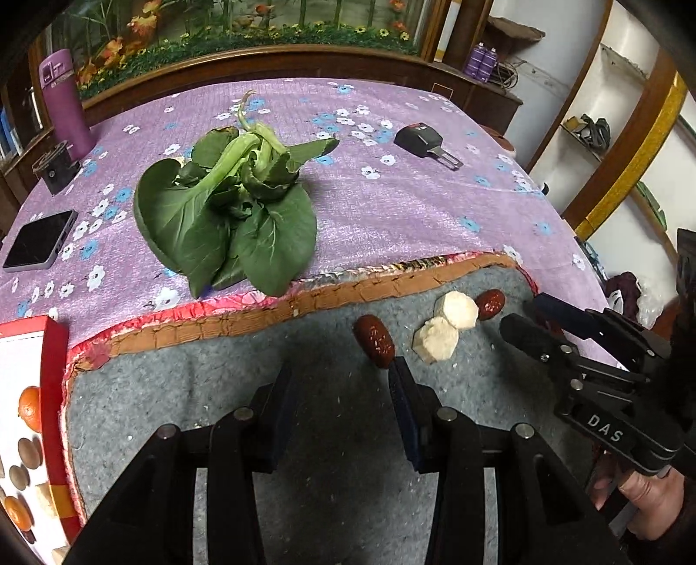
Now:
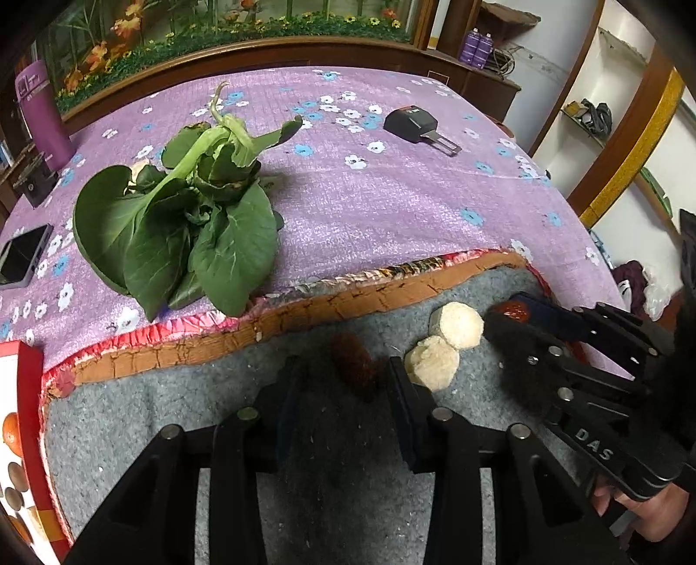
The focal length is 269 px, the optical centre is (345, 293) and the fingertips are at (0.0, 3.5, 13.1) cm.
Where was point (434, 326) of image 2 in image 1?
[438, 309]
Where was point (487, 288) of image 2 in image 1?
[482, 282]
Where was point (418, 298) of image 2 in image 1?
[425, 287]
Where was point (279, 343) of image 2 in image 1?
[312, 319]
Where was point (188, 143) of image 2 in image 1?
[217, 145]
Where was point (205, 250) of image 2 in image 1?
[249, 239]
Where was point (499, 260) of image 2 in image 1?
[492, 260]
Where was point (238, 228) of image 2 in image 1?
[284, 222]
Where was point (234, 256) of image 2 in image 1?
[273, 246]
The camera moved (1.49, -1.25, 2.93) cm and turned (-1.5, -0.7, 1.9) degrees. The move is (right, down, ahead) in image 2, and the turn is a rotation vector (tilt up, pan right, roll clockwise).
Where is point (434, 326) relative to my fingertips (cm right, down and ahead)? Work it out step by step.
Match in image 1: (438, 309)
Lens distortion: small
Corrected for the turn = (438, 309) rotated by (1.5, 0.7, -1.9) degrees = (442, 299)
Parallax in y = 299 − 326 = -27 px
Pixels from centre = 299 − 293 = 6 px
Depth = (focal length × move down − pixels from centre × move ahead) / parallax = (269 × (-1.25) − 6 × 2.93) / (-27) = (-336.25 − 17.58) / (-27) = -353.83 / (-27) = 13.1 cm
Right of the camera ≈ 4.5 cm
Down from the camera ≈ 1.6 cm
From the fingertips = (right, down, depth) − fingertips = (4.5, 1.6, 13.1) − (0.0, 3.5, 13.1) = (4.5, -1.9, 0.0) cm
Between the fingers? maybe
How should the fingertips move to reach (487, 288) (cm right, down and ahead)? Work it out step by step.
Match in image 1: (482, 282)
Lens distortion: too large to triangulate
Depth by eye ≈ 14.7 cm
Right of the camera ≈ 8.6 cm
Down from the camera ≈ -0.3 cm
From the fingertips = (right, down, depth) − fingertips = (8.6, -0.3, 14.7) − (0.0, 3.5, 13.1) = (8.6, -3.8, 1.6) cm
Between the fingers? no
